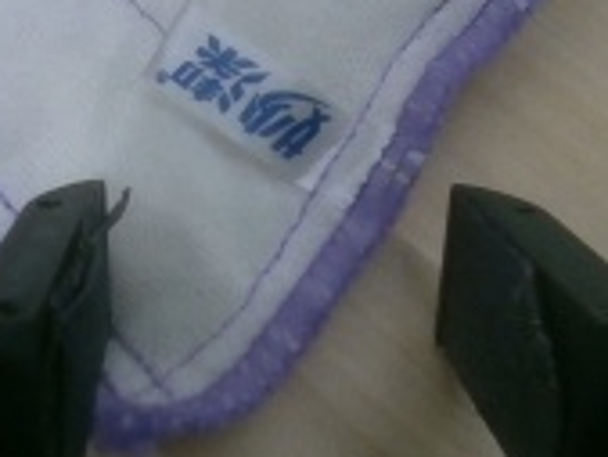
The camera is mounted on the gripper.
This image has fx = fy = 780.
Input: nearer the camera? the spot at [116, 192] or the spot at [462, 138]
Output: the spot at [116, 192]
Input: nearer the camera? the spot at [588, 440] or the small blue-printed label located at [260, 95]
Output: the spot at [588, 440]
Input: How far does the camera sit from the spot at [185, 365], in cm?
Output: 9.6 centimeters
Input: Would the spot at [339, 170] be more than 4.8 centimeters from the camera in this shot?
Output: yes
